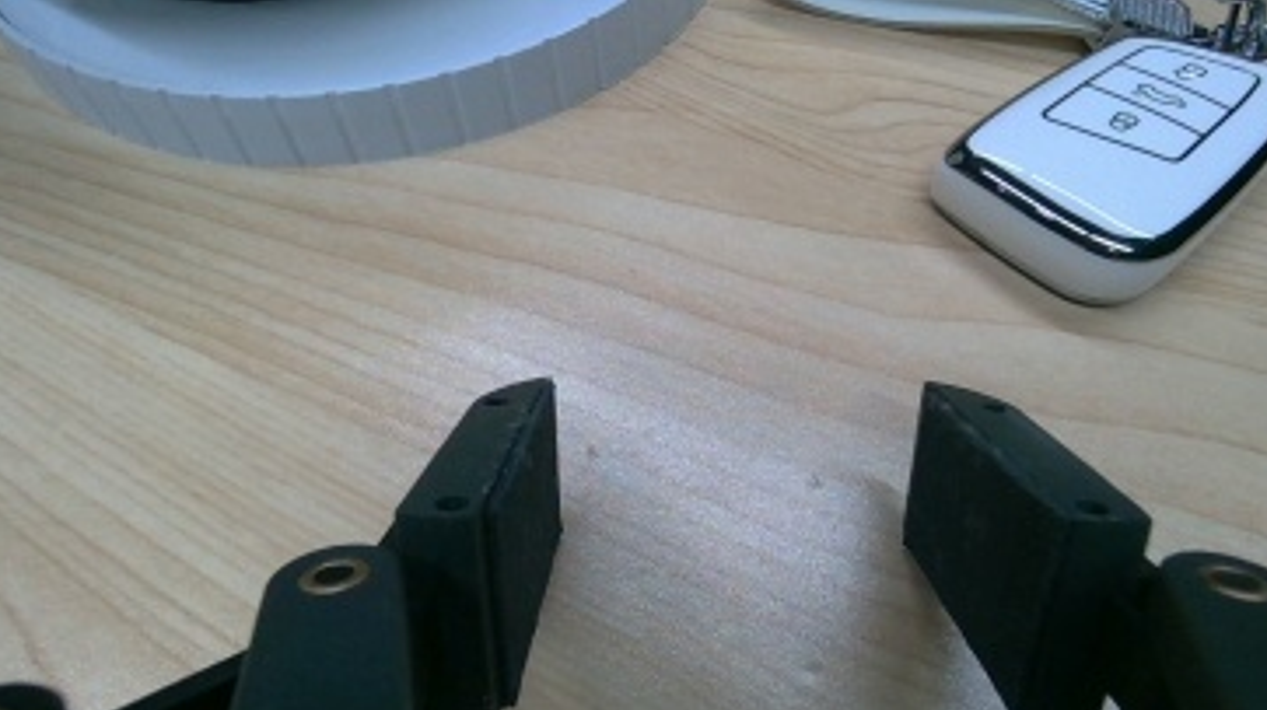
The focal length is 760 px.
**Question:** I'm curious how wide the white car key fob is.
**Answer:** 1.5 in.

